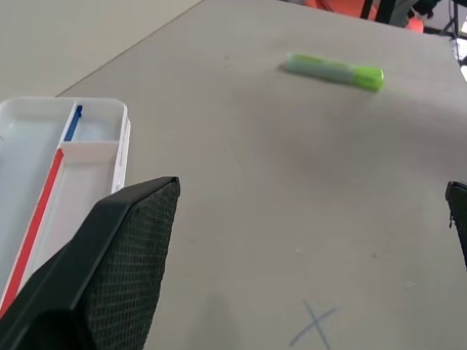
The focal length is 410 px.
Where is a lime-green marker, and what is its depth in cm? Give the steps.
Location: (367, 77)
Edge pixels: (287, 59), (383, 81)
Size in the image = √((383 − 287)² + (81 − 59)²) = 98 px
Physical size ≈ 10.8 cm
Depth = focal length × physical size ÷ size in the image = 410 × 10.8 ÷ 98 = 45.2 cm
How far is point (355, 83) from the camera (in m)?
0.440
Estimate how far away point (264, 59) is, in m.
0.458
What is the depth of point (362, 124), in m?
0.367
